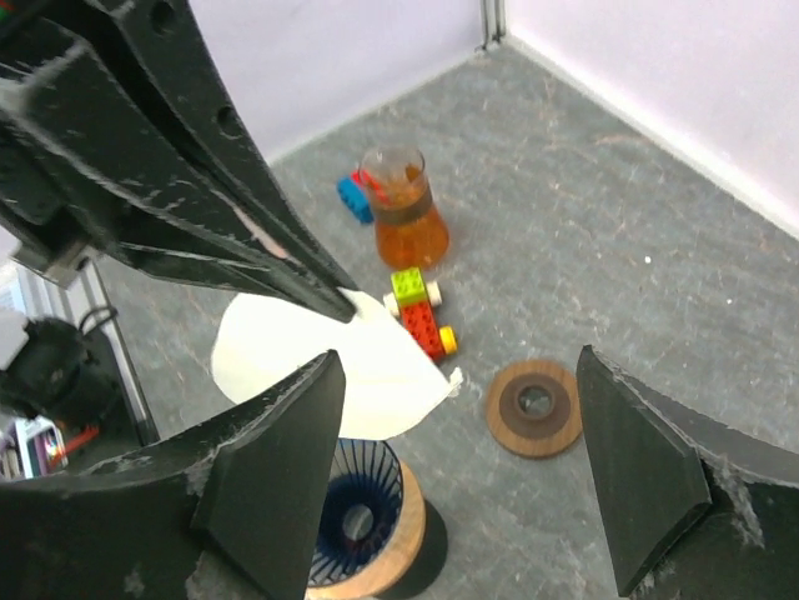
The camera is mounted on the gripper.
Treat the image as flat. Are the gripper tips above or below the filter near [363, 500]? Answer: above
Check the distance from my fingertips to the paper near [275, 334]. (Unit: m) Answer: 0.093 m
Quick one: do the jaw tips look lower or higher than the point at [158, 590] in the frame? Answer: higher
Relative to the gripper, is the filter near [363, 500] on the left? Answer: yes
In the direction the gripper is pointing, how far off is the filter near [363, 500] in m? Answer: 0.049 m
